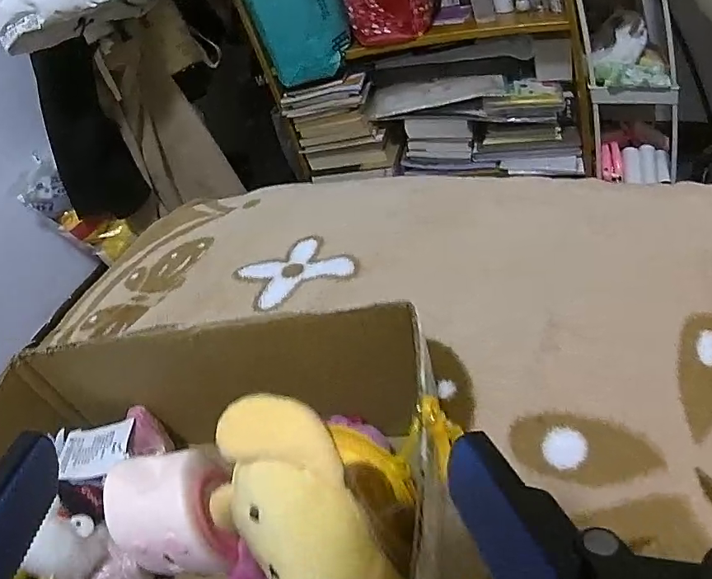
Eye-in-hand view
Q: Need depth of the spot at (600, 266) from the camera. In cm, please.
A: The depth is 36.1 centimetres.
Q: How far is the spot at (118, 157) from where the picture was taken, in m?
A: Its depth is about 1.040 metres.
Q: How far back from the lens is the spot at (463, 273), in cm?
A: Depth: 39.5 centimetres.
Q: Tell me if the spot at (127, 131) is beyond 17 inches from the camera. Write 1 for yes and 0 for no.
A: 1
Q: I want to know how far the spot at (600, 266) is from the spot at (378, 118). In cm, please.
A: Around 83.1 centimetres.
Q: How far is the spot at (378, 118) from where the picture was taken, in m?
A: Depth: 1.098 metres.
